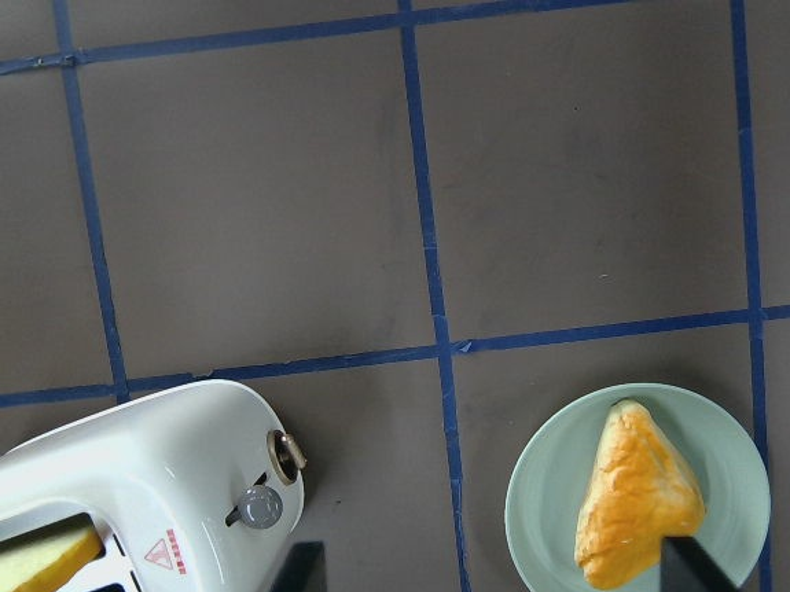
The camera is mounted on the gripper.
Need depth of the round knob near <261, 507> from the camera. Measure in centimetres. Roughly 34.7 centimetres
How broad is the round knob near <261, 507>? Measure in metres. Roughly 0.024 metres
